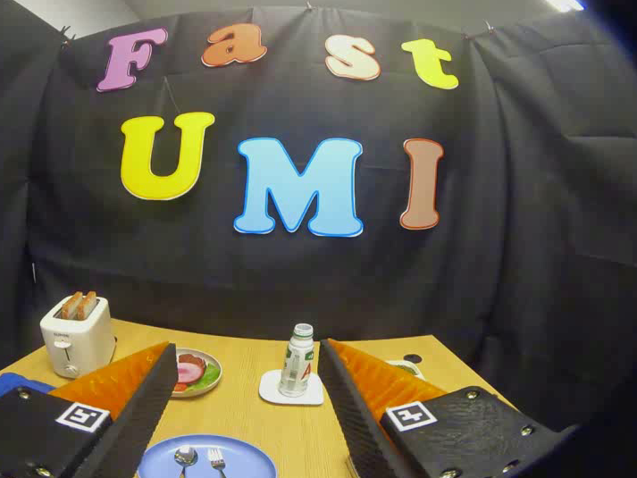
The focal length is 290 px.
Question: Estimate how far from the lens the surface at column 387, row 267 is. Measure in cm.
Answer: 83.6 centimetres

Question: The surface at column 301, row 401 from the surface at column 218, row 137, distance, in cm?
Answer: 80.2 centimetres

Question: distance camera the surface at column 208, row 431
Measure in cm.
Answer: 38.6 centimetres

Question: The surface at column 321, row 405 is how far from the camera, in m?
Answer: 0.527 metres

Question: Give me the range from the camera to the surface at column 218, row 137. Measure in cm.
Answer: 75.3 centimetres

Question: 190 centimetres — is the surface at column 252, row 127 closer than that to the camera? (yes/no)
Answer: Yes

